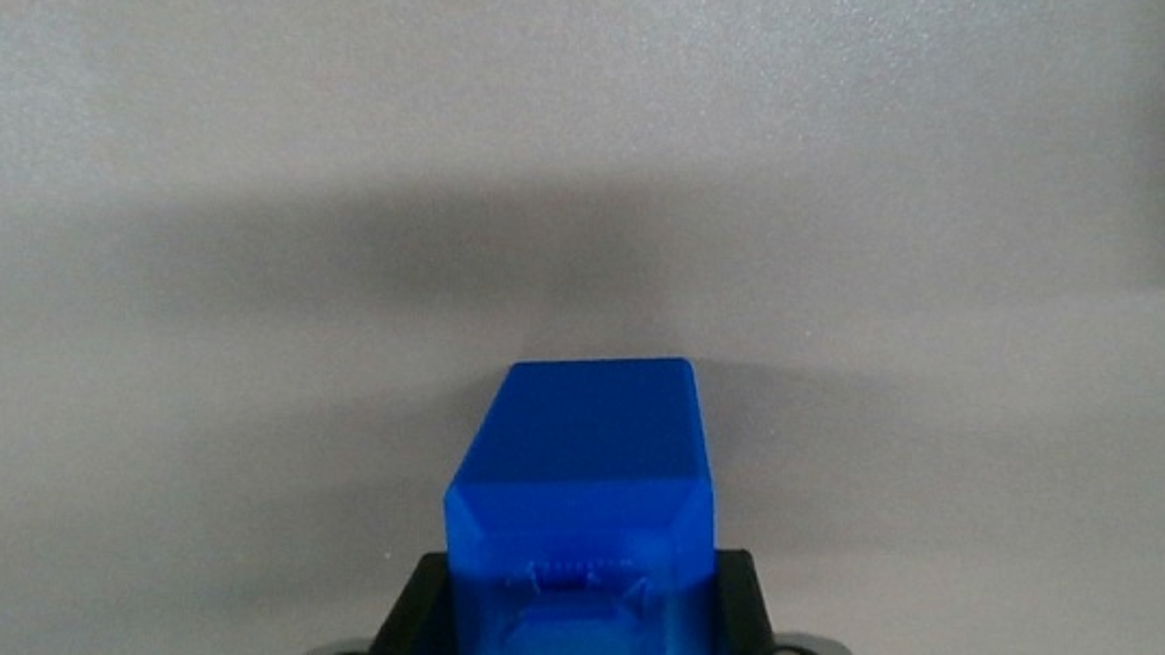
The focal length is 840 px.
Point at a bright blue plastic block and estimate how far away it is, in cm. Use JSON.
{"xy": [584, 522], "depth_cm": 14.1}
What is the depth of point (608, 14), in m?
0.186
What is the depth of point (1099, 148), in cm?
19.1
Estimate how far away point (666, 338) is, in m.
0.201
